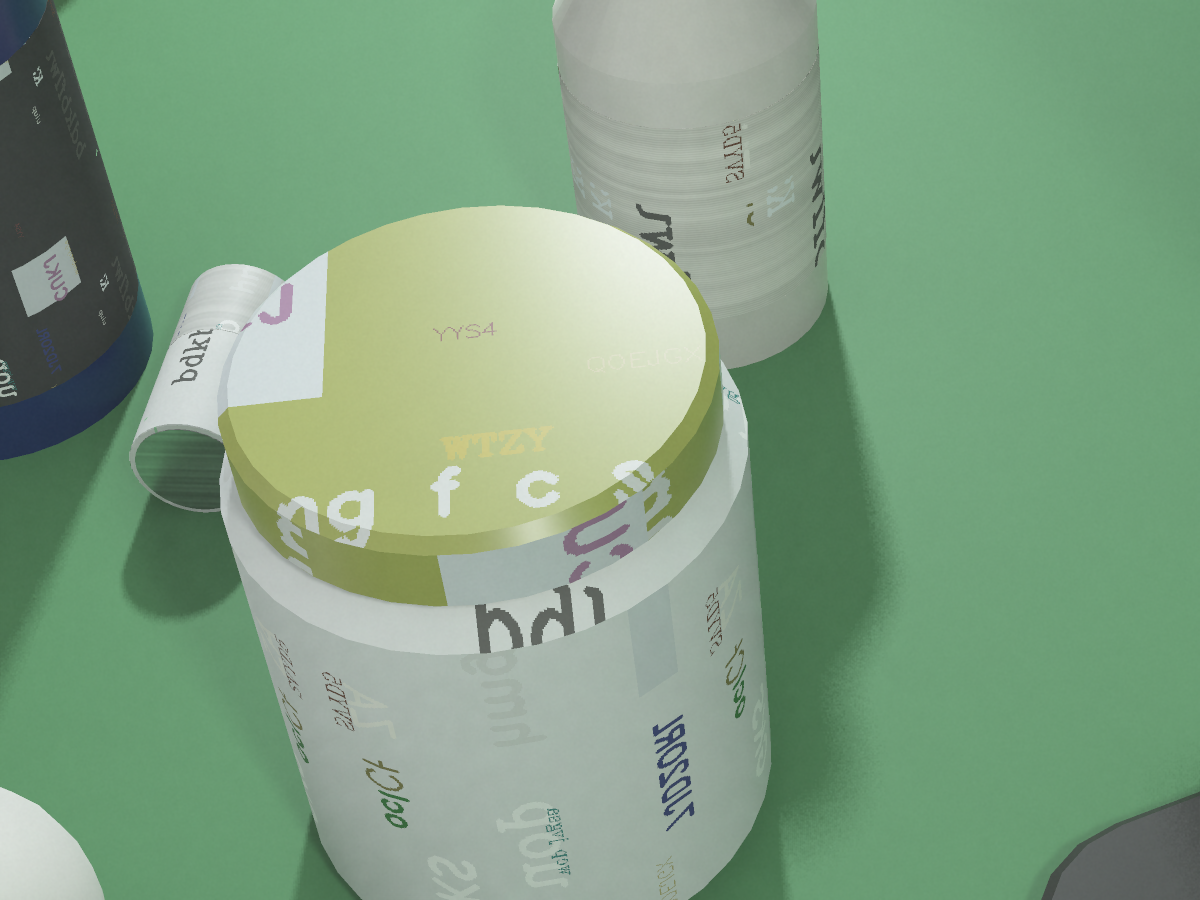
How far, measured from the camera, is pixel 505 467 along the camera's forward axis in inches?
13.78

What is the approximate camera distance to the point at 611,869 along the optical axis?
395 millimetres

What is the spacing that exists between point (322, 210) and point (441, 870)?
0.716 ft

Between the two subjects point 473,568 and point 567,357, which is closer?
point 473,568

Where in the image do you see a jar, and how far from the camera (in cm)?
[503,559], 34.3 cm

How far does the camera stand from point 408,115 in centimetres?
59.0

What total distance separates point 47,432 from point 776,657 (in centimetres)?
17.0

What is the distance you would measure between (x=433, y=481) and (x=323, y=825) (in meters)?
0.09

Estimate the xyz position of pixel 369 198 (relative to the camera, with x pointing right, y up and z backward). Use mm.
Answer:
(-55, 60, -569)

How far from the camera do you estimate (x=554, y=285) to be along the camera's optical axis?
1.239 feet

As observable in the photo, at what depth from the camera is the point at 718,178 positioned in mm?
478

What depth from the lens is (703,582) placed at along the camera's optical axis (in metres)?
0.37

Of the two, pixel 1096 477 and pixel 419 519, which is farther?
pixel 1096 477

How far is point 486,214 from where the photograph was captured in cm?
39.2

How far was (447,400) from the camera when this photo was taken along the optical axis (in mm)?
361

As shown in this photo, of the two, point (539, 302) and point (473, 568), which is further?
point (539, 302)

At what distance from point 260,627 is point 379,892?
5.8 centimetres

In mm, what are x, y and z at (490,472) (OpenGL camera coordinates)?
(-16, -3, -350)
